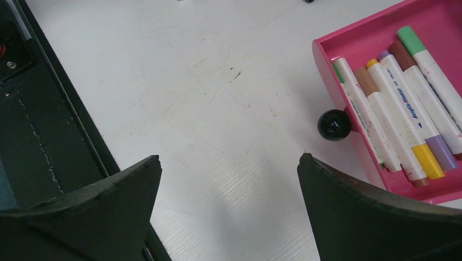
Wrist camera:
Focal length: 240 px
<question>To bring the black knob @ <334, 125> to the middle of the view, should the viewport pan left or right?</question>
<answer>Right</answer>
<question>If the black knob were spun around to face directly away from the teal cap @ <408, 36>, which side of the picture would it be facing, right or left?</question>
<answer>Left</answer>
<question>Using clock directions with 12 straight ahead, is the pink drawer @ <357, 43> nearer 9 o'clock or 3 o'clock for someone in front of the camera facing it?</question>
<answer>9 o'clock</answer>
